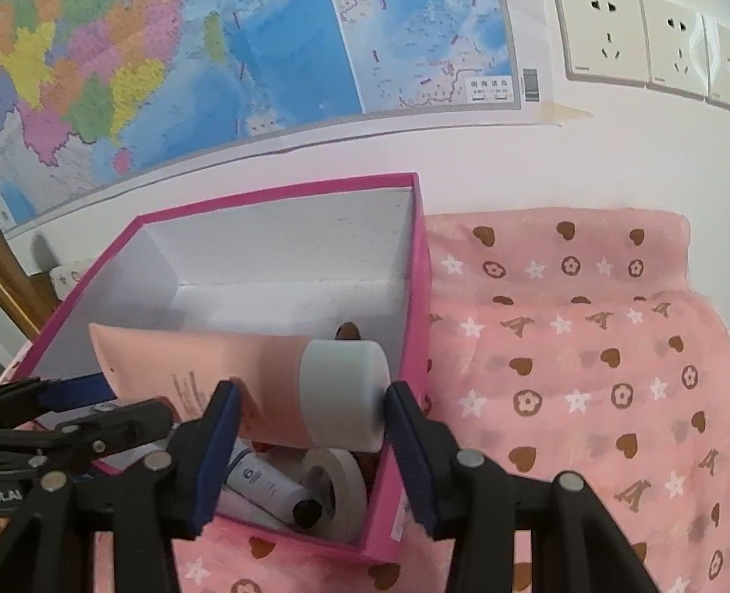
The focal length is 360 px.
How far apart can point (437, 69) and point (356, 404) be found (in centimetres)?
25.6

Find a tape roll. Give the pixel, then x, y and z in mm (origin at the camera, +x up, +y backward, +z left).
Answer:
(333, 473), at (-92, -172, 14)

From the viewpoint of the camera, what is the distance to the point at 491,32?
0.211 metres

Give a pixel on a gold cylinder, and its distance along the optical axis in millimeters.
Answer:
[3,278], 318 millimeters

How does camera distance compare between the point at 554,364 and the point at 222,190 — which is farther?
the point at 222,190

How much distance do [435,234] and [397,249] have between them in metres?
0.038

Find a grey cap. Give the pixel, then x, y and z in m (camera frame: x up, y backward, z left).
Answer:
(344,396), at (-0.031, -0.108, 0.006)

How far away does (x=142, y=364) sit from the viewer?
0.484 ft

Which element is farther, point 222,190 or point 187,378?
point 222,190

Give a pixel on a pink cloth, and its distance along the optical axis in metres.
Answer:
[588, 401], 0.214 metres

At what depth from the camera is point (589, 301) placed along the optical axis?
291mm

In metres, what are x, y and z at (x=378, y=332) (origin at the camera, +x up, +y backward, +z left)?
(-0.029, -0.294, -0.011)

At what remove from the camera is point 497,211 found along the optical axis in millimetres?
313

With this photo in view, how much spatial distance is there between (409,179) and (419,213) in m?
0.051

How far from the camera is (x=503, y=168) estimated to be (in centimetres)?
28.8

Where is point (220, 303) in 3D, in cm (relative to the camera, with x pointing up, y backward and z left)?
(-0.7, -35.9, 15.1)

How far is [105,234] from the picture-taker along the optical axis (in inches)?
15.88

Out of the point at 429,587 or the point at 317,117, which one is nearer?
the point at 429,587

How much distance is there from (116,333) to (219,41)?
0.829 ft

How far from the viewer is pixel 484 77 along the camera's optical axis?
0.781ft

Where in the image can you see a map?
[147, 50]

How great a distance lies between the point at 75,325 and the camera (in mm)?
249
